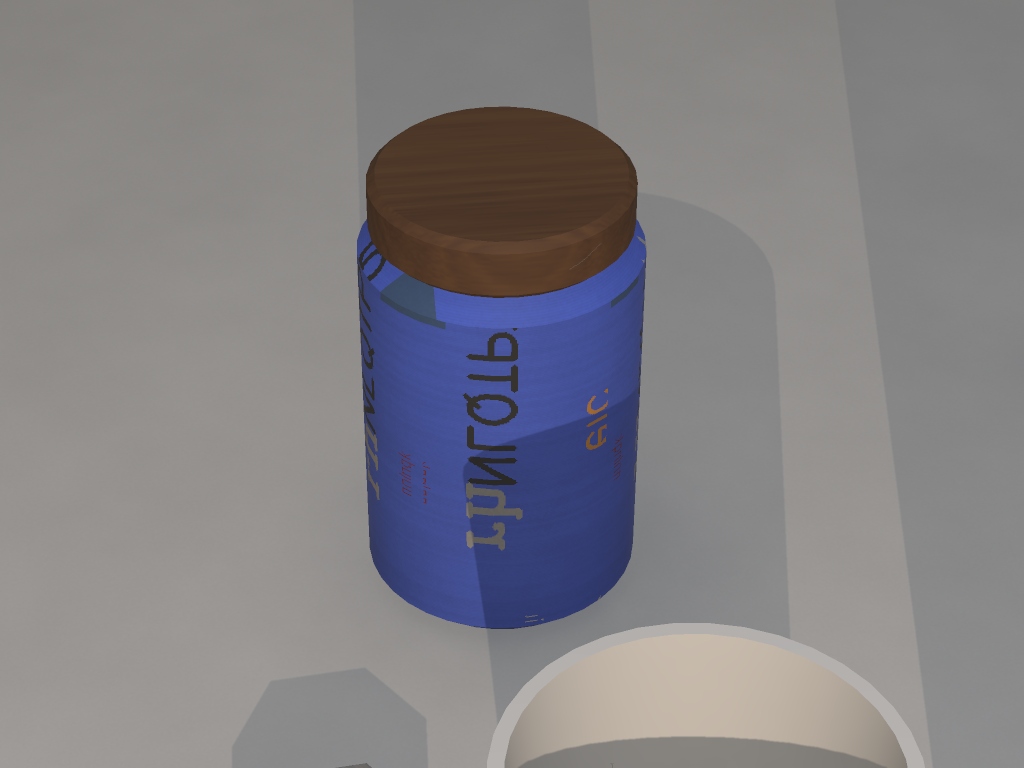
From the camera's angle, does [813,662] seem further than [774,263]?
No

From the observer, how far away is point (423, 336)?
524 mm

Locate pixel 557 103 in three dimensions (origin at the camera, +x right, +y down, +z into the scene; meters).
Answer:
(0.015, -0.095, 0.787)

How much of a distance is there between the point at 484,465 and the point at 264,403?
130mm

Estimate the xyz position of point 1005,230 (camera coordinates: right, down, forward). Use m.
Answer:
(0.155, -0.048, 0.726)

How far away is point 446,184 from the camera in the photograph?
0.53m

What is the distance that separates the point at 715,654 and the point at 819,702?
21 mm

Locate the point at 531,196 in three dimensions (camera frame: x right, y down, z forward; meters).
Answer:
(0.004, -0.042, 0.523)

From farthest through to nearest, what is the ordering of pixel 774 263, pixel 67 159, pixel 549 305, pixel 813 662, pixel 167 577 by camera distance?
pixel 67 159 → pixel 774 263 → pixel 167 577 → pixel 549 305 → pixel 813 662

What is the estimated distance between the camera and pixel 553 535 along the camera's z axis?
55.7cm

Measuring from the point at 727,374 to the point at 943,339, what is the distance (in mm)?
67

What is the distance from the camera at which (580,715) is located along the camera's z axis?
0.43 meters

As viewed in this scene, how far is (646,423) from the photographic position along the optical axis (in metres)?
0.65

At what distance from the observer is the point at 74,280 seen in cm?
70.2

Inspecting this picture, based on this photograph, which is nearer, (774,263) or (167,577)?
(167,577)

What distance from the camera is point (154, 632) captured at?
57.9 centimetres

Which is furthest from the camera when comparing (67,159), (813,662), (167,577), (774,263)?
(67,159)

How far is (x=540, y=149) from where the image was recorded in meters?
0.54

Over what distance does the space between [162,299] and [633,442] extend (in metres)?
0.19

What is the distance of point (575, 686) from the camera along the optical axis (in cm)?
42.3

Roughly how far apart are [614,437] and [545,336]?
44mm

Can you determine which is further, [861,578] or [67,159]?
[67,159]

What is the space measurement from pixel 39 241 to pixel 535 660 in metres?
0.24
